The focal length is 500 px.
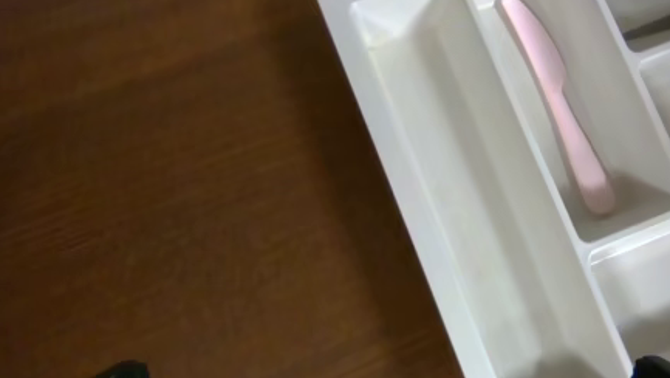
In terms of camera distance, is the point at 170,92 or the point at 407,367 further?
the point at 170,92

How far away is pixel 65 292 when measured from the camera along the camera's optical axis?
358mm

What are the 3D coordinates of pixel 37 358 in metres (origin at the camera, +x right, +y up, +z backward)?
(-0.195, -0.113, -0.351)

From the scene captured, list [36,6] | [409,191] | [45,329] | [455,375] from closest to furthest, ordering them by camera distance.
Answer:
[409,191] → [455,375] → [45,329] → [36,6]

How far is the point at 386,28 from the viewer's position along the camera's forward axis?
35.9cm

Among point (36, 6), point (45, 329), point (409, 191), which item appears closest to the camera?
point (409, 191)

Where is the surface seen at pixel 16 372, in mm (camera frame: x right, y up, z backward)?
(-208, -121, -351)

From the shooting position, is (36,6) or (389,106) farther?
(36,6)

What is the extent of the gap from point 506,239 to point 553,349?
3.19 inches

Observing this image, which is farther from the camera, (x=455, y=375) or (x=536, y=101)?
(x=536, y=101)

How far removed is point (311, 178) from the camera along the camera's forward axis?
359mm

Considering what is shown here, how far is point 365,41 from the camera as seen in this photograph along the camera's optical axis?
35.4 centimetres

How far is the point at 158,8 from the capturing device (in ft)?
1.29

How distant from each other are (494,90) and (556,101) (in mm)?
61

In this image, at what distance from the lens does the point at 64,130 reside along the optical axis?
380 mm

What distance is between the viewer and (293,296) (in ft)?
1.13

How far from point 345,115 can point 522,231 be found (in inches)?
5.89

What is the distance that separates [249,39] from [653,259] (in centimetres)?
33.2

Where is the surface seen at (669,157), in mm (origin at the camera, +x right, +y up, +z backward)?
(212, 21, -296)

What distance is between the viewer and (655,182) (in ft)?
1.02

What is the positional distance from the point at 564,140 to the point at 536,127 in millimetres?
22

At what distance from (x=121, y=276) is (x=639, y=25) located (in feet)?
1.37

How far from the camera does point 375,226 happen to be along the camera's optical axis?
0.35 metres
